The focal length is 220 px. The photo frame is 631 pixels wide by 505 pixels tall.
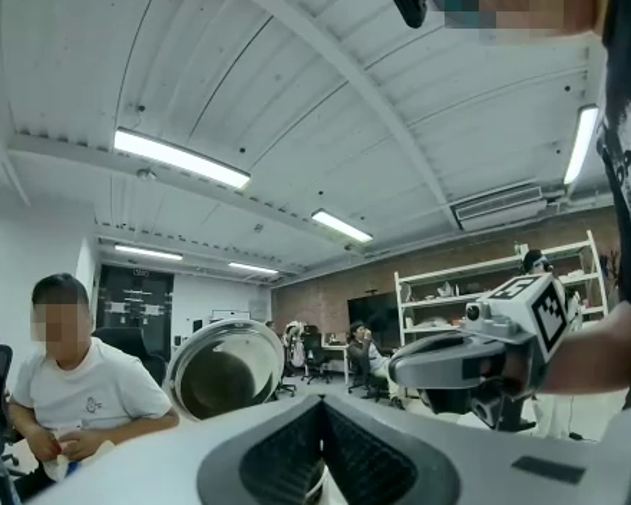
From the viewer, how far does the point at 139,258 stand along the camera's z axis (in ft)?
12.362

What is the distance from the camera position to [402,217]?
3.581 metres

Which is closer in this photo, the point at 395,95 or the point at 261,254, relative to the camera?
the point at 395,95

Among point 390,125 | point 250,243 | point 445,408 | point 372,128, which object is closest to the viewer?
point 445,408

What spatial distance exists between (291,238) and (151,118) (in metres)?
2.957

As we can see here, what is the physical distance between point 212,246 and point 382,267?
3.538 m

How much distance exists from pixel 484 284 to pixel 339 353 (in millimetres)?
3200

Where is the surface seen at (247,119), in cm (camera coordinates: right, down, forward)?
(-60.4, -121.0, 181.3)

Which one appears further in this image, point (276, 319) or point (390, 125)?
point (276, 319)

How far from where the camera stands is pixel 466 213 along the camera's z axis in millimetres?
2853

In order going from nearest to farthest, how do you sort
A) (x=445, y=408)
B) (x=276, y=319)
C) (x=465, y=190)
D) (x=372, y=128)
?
(x=445, y=408) → (x=372, y=128) → (x=465, y=190) → (x=276, y=319)

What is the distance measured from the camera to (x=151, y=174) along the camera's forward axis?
1.786 meters

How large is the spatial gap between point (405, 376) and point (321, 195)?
2.987 meters

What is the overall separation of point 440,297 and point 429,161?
2059 mm

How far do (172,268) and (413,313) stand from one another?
482.3cm

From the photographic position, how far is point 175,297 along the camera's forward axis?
401.9 centimetres

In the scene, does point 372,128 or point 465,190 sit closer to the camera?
point 372,128

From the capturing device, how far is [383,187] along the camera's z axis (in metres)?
2.831

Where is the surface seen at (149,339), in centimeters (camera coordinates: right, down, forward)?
(-358.2, 172.1, 373.0)

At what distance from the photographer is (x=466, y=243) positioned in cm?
342.6

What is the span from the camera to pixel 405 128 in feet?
5.620

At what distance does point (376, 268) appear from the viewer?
449.2 centimetres

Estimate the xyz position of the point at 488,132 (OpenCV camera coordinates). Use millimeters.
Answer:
(1753, -1320, 1799)
